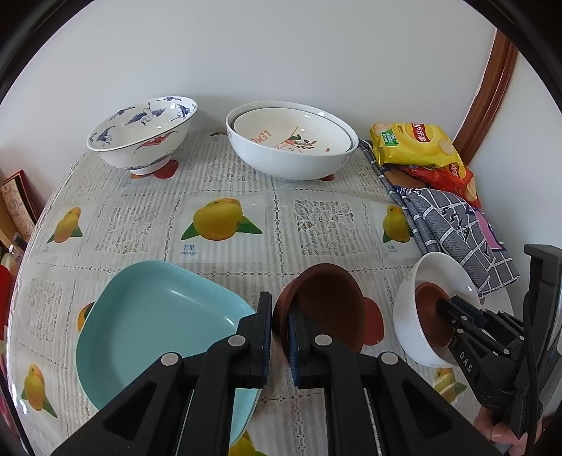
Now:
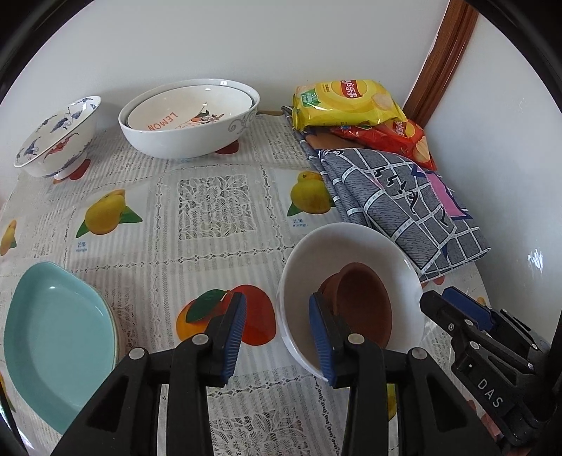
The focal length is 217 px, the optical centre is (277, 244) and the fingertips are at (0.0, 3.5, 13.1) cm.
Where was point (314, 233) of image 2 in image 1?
[422, 261]
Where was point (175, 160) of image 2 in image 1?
[279, 179]
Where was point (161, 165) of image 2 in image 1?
[267, 181]
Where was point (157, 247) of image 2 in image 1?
[283, 259]
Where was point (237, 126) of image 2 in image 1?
[346, 160]
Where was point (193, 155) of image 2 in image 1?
[301, 178]
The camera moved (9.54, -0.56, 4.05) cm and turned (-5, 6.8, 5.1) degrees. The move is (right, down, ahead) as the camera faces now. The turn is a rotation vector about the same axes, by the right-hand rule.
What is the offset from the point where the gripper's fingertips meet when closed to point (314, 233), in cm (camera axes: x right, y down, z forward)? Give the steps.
Same point in image 1: (422, 261)
Lens distortion: too large to triangulate
Depth ≈ 15.2 cm
Right of the camera = (x − centre x) × depth ÷ focal length = (314 − 277) × 15.2 ÷ 217 = 2.6 cm
Down from the camera = (y − centre y) × depth ÷ focal length = (233 − 244) × 15.2 ÷ 217 = -0.8 cm
Offset = (right, down, depth) − fingertips = (2.6, -0.8, 15.2) − (0.0, 3.5, 13.1) = (2.6, -4.3, 2.1) cm
Would the fingertips close on that exact spot? no
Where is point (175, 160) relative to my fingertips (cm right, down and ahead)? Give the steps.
Same point in image 1: (279, 179)
Lens distortion: too large to triangulate
Depth ≈ 25.1 cm
Right of the camera ≈ -13.6 cm
Down from the camera ≈ -11.2 cm
Offset = (right, down, depth) − fingertips = (-13.6, -11.2, 25.1) − (0.0, 3.5, 13.1) = (-13.6, -14.7, 12.0) cm
Would the fingertips close on that exact spot? no
